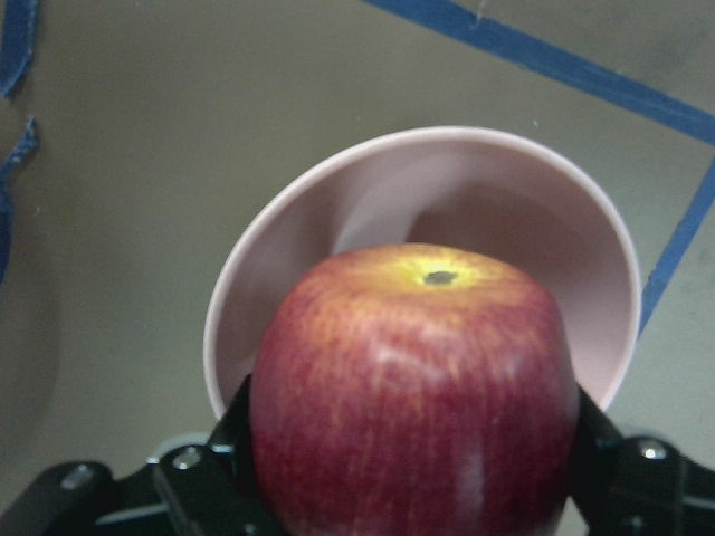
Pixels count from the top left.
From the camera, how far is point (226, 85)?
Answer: 16.0 centimetres
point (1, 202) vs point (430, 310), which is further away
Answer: Point (1, 202)
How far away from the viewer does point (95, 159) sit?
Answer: 16.0 centimetres
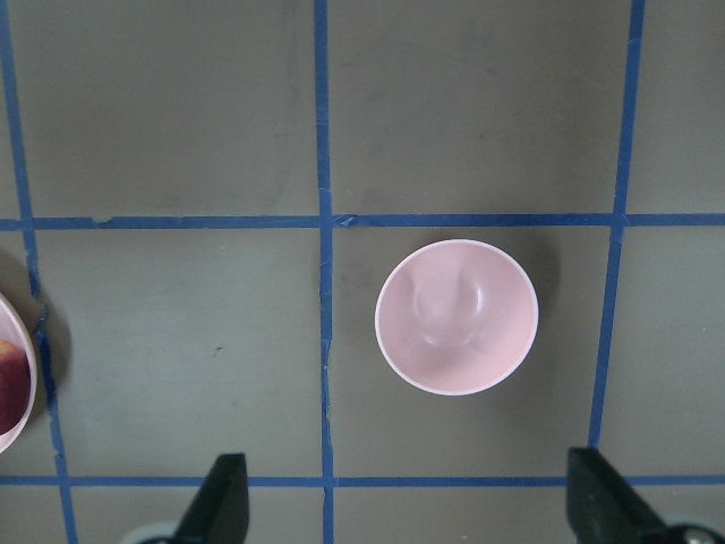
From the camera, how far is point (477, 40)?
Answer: 38.9 centimetres
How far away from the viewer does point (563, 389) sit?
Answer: 44.9 centimetres
